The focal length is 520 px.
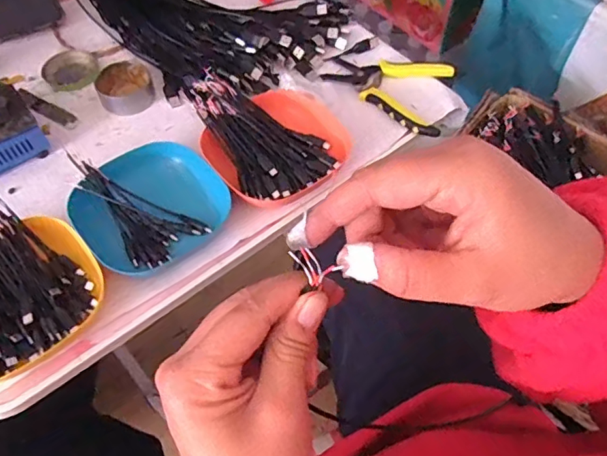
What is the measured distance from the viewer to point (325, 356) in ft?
1.862

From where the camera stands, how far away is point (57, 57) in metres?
0.647

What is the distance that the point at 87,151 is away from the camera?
1.892ft

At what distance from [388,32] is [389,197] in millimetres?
1034

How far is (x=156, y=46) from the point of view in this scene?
0.643 metres

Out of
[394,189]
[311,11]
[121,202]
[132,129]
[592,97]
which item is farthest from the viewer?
[592,97]

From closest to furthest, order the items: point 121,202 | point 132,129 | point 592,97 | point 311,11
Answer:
1. point 121,202
2. point 132,129
3. point 311,11
4. point 592,97

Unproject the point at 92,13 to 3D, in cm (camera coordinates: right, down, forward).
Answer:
(-28.7, -29.2, 70.3)

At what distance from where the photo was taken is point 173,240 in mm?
496

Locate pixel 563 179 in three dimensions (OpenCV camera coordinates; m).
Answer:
(0.321, -0.060, 0.638)

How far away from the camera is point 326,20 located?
664mm

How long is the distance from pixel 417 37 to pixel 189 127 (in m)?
0.690

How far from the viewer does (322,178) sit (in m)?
0.521

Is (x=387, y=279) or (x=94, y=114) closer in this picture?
(x=387, y=279)

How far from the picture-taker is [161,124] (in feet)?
1.948

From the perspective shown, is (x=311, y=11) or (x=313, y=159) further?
(x=311, y=11)

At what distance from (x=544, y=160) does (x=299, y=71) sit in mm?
320

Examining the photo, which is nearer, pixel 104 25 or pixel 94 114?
pixel 94 114

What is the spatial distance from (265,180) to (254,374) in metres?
0.294

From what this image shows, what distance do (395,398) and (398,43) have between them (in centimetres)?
82.7

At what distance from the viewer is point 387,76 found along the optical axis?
0.629m

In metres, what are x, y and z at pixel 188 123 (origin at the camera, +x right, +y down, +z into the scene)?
(-0.131, -0.118, 0.587)

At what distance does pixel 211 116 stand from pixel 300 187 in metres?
0.128
